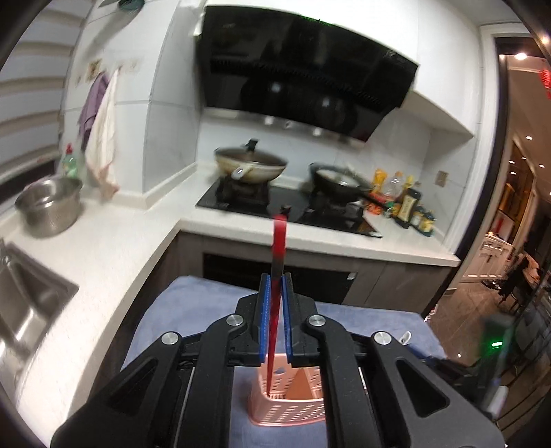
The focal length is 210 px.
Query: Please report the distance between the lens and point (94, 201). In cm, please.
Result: 57.3 centimeters
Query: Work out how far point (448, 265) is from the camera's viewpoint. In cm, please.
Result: 80.1 centimeters
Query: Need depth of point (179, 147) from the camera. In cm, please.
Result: 83.2 centimeters
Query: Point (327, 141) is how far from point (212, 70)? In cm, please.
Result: 71.6 centimeters
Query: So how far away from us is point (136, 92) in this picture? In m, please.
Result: 0.448 meters
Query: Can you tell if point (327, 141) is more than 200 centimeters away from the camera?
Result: no
